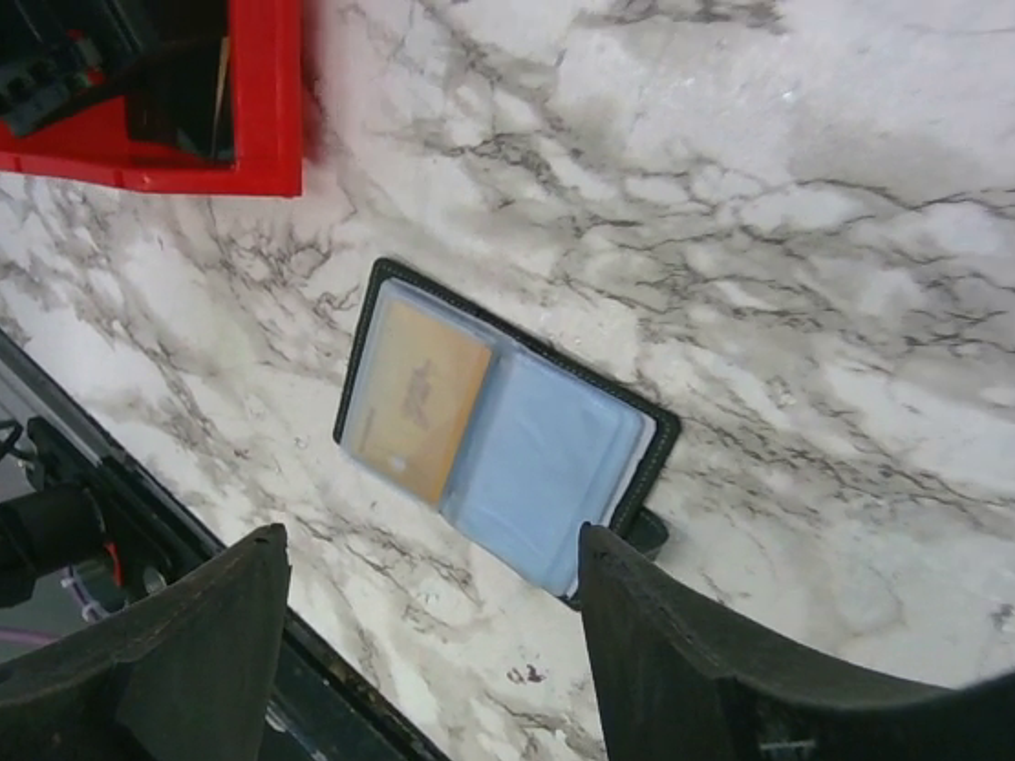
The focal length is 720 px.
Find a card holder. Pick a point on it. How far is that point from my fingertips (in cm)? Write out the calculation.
Where the fingertips would meet: at (431, 538), depth: about 14.9 cm
Card holder: at (503, 434), depth: about 31.4 cm
Ahead = object depth - fingertip depth = 31.4 - 14.9 = 16.5 cm
Right of the fingertips: about 2.5 cm
Down from the fingertips: about -2.4 cm
Distance = sqrt(ahead^2 + right^2 + down^2) = sqrt(16.5^2 + 2.5^2 + (-2.4)^2) = 16.9 cm
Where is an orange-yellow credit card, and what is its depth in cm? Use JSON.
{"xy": [427, 366], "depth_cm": 32.4}
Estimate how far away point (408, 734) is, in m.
0.431
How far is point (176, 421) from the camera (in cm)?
47.8
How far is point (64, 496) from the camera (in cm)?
53.5
